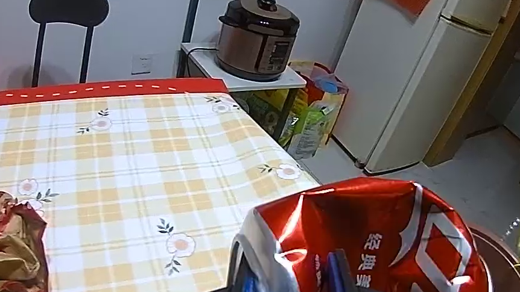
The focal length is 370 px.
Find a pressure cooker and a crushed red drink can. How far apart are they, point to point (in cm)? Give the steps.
Pressure cooker: pixel (259, 39), depth ≈ 118.2 cm
Crushed red drink can: pixel (371, 260), depth ≈ 12.7 cm
Offset across the image ≈ 49.3 cm
Depth offset = 118.2 - 12.7 = 105.5 cm
Straight-line distance = √(offset across the image² + depth offset²) = √(49.3² + 105.5²) = 116.5 cm
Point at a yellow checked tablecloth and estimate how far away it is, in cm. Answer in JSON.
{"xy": [122, 158], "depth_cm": 42.5}
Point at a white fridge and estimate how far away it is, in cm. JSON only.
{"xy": [432, 51], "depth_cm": 138.5}
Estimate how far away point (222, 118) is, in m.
0.537
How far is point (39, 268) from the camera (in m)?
0.251
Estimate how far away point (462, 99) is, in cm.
181.2
